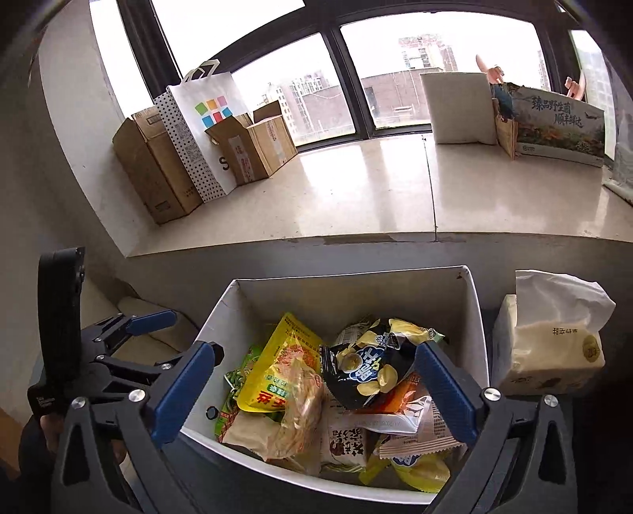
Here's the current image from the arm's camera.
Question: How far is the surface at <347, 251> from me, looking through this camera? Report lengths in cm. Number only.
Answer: 31.0

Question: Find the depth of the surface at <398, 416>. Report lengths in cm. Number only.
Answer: 15.3

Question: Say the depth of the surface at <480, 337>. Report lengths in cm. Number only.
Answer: 15.2

